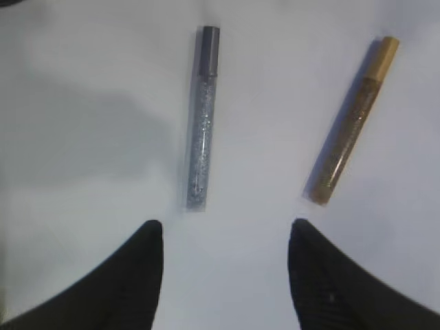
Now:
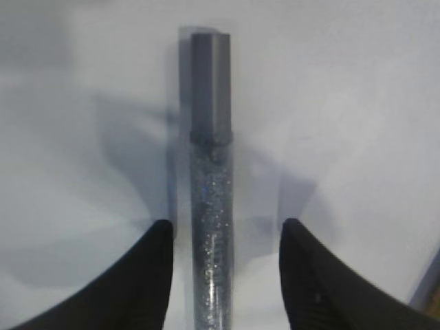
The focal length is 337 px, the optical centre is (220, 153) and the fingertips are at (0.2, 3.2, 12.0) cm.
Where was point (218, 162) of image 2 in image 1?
[209, 84]
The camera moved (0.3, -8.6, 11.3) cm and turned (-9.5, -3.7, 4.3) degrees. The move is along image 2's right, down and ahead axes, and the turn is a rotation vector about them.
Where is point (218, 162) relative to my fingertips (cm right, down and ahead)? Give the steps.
Same point in image 1: (209, 84)
Lens distortion: small
Corrected for the turn = (209, 84) rotated by (9.5, 3.7, -4.3) degrees = (223, 24)
Disparity in y = 24 - 162 = -138 px
Pixels from centre = 24 - 153 = -129 px
Depth = (focal length · move down - pixels from centre · move ahead) / disparity = (337 · (-8.6) - (-129) · 11.3) / (-138) = (-2898.2 - (-1457.7)) / (-138) = -1440.5 / (-138) = 10.4 cm
Right of the camera = (x - centre x) · depth / focal length = (218 - 220) · 10.4 / 337 = -0.1 cm
Down from the camera = (y - centre y) · depth / focal length = (162 - 153) · 10.4 / 337 = 0.3 cm
From the fingertips = (right, down, depth) - fingertips = (-0.1, 0.3, 10.4) - (0.2, 3.2, 12.0) = (-0.3, -2.9, -1.6) cm
Would closing now pinch that exact spot? no
